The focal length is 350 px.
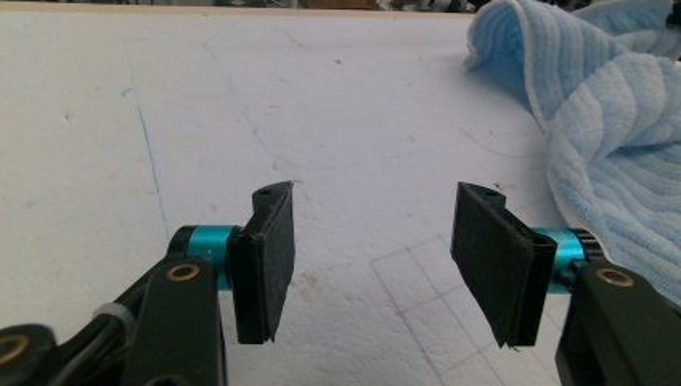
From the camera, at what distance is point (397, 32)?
34.8 cm

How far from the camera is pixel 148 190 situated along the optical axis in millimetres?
151

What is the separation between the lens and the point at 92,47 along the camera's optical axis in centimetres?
22.5

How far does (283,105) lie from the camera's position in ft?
0.712

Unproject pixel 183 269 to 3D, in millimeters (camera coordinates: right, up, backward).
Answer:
(-30, -15, -67)

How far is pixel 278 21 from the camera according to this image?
0.311 m

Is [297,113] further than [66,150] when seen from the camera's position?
Yes

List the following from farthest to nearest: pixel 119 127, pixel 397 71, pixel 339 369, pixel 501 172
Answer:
pixel 397 71, pixel 501 172, pixel 119 127, pixel 339 369

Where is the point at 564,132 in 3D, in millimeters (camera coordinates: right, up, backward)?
(134, 36, -208)

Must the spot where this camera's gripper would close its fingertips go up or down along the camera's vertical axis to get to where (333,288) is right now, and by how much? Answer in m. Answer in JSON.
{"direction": "down", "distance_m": 0.029}

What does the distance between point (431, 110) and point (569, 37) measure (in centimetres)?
11.2

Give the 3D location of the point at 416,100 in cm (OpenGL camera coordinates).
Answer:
(5.5, 6.7, -25.4)

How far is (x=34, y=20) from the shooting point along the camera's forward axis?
0.237 m

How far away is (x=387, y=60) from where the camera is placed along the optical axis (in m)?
0.295

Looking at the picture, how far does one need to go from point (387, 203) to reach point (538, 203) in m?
0.091

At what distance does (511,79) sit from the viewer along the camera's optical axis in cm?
31.6

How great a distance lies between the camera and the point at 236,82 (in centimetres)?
22.6

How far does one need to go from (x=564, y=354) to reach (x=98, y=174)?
0.178 m

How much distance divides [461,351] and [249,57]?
0.231 meters

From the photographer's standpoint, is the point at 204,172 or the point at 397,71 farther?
the point at 397,71

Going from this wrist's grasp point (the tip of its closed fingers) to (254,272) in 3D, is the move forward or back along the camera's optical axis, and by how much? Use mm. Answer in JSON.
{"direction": "back", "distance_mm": 43}

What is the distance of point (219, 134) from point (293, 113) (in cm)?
4.8

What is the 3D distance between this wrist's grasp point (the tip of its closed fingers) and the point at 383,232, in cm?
4.7

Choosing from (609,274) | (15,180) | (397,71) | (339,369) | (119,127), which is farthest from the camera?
(397,71)

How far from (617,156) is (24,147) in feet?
1.131

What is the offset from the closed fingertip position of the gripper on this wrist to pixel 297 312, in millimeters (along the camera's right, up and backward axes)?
(-25, -35, -11)

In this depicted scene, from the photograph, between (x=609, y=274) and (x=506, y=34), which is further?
(x=506, y=34)
